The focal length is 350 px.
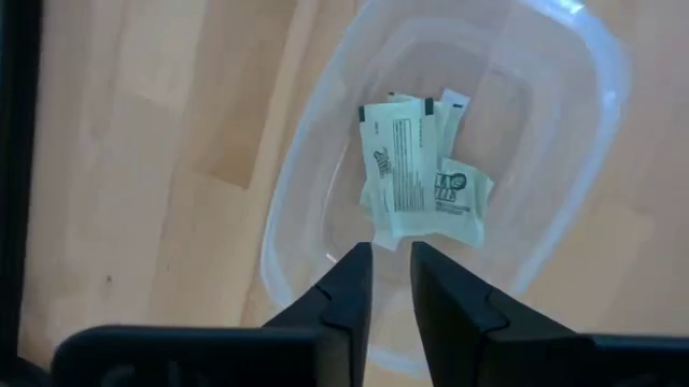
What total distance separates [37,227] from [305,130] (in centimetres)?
19.5

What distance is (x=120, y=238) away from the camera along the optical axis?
213mm

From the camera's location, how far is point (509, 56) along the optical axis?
0.496 feet

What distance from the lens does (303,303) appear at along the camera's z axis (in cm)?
6.7

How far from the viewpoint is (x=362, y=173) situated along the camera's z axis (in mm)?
173

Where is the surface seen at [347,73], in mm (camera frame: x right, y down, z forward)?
(0, -59, 167)

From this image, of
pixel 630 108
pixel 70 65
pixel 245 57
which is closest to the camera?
pixel 630 108

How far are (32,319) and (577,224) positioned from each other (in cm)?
34.3

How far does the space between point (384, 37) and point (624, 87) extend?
10.4 cm

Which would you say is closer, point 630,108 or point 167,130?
point 630,108

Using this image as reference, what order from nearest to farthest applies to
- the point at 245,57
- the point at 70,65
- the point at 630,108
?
the point at 630,108
the point at 245,57
the point at 70,65

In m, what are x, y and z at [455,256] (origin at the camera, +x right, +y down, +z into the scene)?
(0.053, 0.029, 0.171)

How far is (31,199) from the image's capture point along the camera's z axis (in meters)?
0.222

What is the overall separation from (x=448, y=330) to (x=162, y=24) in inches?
7.90

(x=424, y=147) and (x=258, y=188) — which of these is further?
(x=258, y=188)

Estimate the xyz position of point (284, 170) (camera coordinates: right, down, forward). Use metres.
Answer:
(-0.033, -0.014, 0.182)

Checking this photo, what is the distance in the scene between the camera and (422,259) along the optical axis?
0.088 m

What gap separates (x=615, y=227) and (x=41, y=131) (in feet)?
1.040

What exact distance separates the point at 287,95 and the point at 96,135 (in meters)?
0.122

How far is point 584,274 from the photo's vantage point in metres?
0.161

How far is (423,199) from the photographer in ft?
0.540

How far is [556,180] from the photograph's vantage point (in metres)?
0.156

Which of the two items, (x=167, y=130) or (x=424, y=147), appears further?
(x=167, y=130)
